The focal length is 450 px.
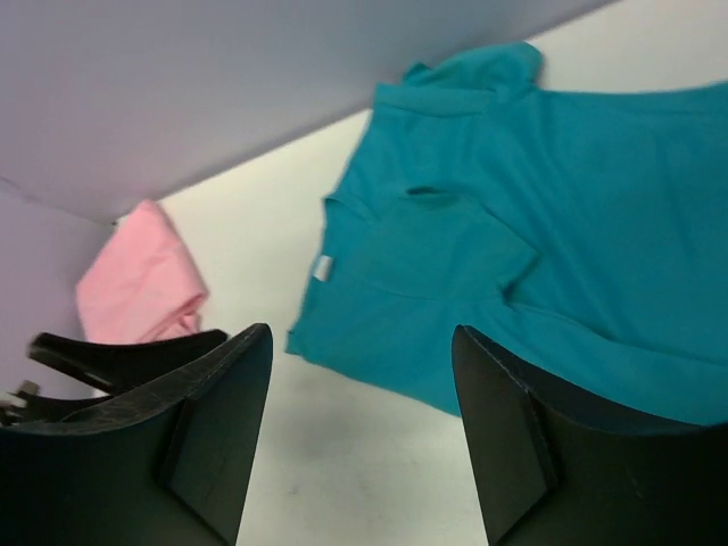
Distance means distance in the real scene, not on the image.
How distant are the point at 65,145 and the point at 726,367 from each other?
0.73m

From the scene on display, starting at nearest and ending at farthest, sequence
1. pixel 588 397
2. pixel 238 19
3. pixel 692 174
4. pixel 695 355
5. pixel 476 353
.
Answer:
1. pixel 588 397
2. pixel 476 353
3. pixel 695 355
4. pixel 692 174
5. pixel 238 19

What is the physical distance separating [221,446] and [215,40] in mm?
433

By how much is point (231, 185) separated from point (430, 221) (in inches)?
12.61

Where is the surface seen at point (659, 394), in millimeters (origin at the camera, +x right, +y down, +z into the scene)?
(201, 83, 299)

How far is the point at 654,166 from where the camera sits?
1.111 feet

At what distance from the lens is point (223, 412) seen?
0.336 ft

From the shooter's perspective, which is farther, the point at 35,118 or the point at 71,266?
the point at 71,266

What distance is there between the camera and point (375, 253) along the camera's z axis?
45.6 centimetres

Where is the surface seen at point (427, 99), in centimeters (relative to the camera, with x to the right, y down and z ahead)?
(6.6, -17.3, 44.8)

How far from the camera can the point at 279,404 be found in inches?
18.95

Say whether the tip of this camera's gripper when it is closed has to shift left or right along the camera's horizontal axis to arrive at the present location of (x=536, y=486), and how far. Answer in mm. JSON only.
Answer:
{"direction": "right", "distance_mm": 32}

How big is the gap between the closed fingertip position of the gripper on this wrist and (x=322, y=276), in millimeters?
338

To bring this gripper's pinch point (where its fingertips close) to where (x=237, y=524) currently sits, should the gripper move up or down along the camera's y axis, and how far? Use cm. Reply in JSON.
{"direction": "down", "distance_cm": 4.5}

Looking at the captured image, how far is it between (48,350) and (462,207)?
33.4 cm

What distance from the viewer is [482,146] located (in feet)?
1.39

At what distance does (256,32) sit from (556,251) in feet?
1.11

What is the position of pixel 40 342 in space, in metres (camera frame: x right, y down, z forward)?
(-0.181, 0.040, 0.250)

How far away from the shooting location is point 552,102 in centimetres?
39.5

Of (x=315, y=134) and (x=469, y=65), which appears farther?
(x=315, y=134)

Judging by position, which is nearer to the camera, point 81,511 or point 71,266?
point 81,511

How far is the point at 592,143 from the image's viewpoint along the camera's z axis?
368mm

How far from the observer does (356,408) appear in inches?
16.88

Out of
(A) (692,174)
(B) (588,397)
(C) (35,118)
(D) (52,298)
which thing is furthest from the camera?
(D) (52,298)

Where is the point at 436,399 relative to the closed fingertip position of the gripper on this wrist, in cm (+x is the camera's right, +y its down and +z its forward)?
(6.7, 9.2, 23.5)

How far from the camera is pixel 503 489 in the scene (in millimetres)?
94

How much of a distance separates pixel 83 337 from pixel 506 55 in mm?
737
